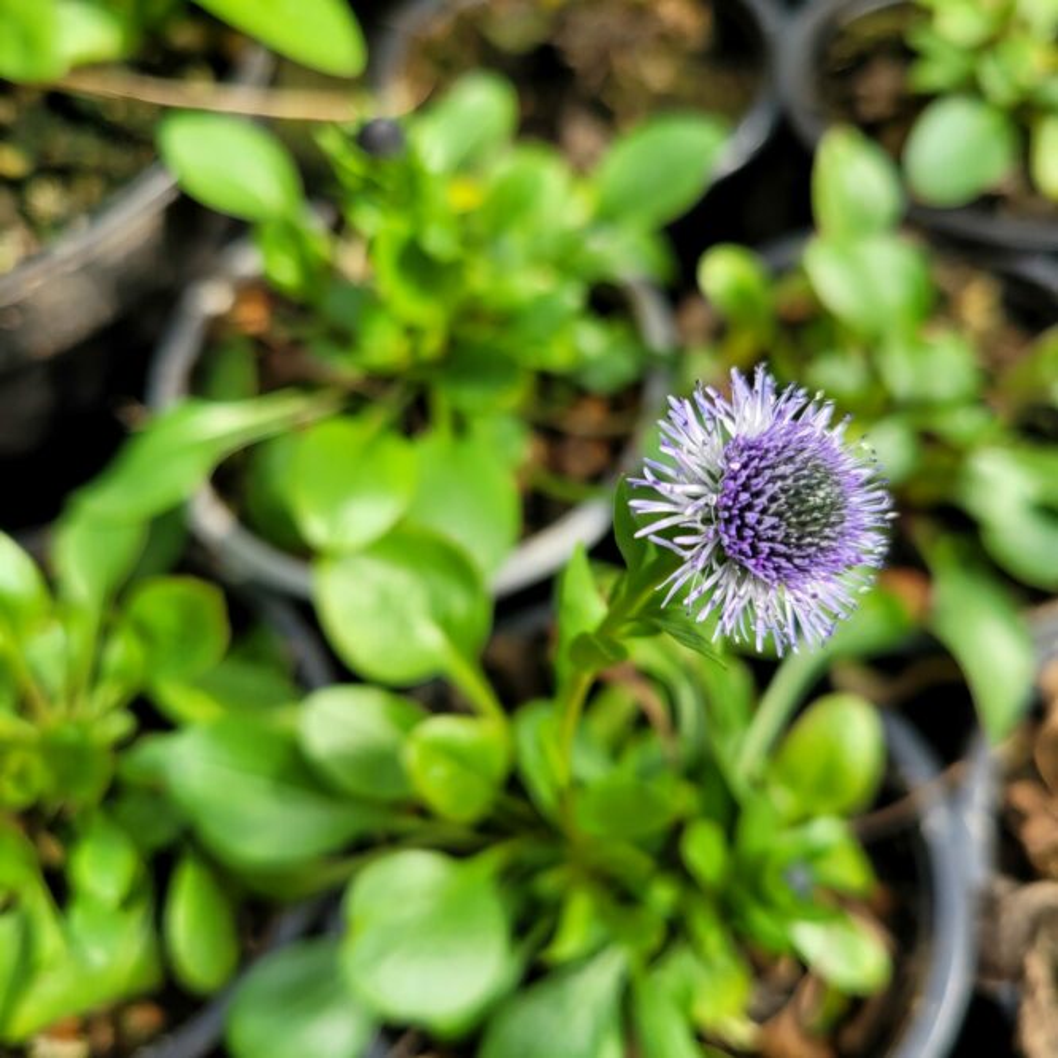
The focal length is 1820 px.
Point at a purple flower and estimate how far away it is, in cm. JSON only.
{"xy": [764, 510], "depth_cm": 16.7}
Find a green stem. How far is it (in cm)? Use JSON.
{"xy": [588, 675], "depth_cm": 17.8}
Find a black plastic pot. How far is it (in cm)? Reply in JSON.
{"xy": [296, 572], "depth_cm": 24.8}
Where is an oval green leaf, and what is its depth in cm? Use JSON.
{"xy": [428, 939], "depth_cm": 21.0}
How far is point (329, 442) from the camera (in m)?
0.239
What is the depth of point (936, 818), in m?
0.239
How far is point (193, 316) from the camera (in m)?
0.268
